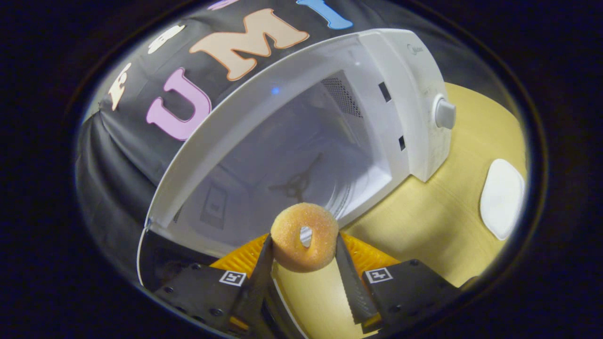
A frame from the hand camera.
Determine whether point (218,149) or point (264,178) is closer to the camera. point (218,149)
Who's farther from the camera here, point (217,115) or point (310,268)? point (310,268)
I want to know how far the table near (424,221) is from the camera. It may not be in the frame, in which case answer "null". approximately 16.0 centimeters
